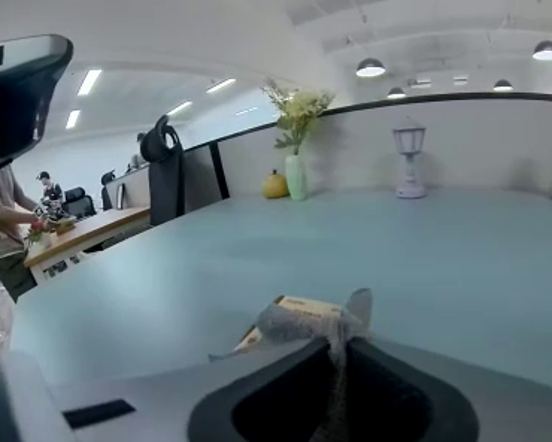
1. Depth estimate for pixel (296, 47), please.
3.73 meters.
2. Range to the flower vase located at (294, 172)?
That's 0.61 meters.
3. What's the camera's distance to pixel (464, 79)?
Close to 3.51 meters.
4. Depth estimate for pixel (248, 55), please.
Approximately 3.12 meters.
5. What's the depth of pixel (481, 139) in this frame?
0.39 meters, roughly.
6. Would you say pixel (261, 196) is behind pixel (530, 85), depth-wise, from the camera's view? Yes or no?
no
